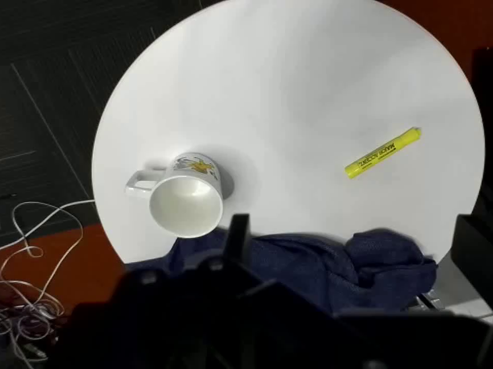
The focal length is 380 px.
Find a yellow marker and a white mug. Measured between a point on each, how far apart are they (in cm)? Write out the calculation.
Yellow marker: pixel (410, 136), depth ≈ 54.4 cm
White mug: pixel (182, 188), depth ≈ 56.3 cm
Gap across the image ≈ 34.3 cm
Depth gap = 56.3 - 54.4 = 1.9 cm
Total distance = √(gap across the image² + depth gap²) = √(34.3² + 1.9²) = 34.4 cm
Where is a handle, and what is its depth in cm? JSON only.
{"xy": [147, 176], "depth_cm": 52.8}
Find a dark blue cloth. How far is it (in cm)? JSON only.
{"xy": [373, 273], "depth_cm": 63.4}
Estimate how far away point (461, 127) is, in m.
0.56
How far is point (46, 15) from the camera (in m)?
1.03
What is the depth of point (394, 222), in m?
0.63
